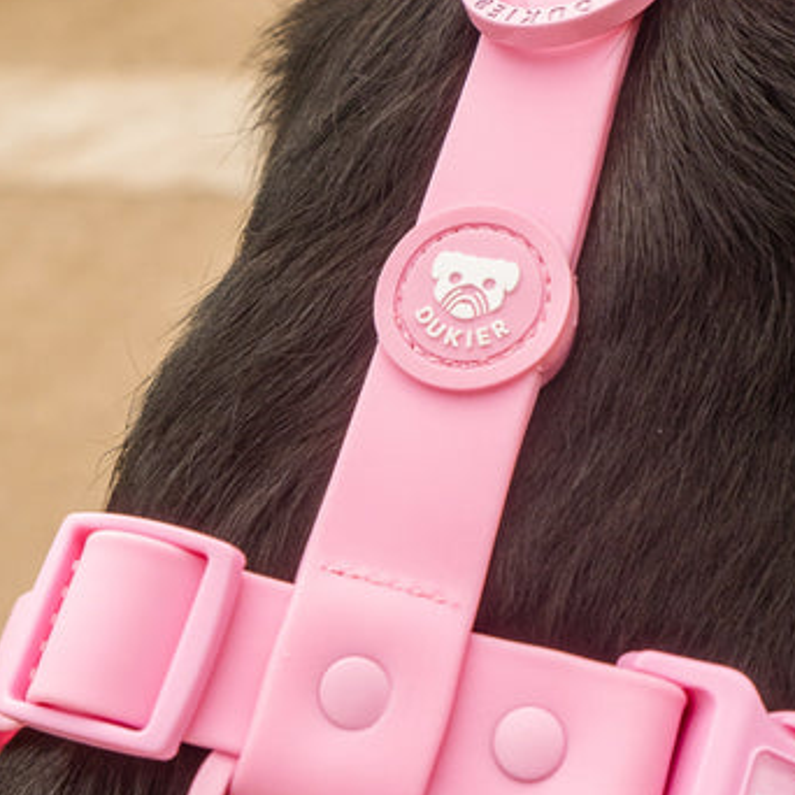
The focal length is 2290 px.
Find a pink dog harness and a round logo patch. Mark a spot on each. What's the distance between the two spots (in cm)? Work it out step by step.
Pink dog harness: pixel (473, 380), depth ≈ 34.0 cm
Round logo patch: pixel (475, 301), depth ≈ 34.4 cm
Offset across the image ≈ 1.2 cm
Depth offset = 34.4 - 34.0 = 0.4 cm
Total distance = sqrt(offset across the image^2 + depth offset^2) = sqrt(1.2^2 + 0.4^2) = 1.3 cm
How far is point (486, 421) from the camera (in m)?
0.34
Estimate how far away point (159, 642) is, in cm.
34.4
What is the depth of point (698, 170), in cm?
35.8
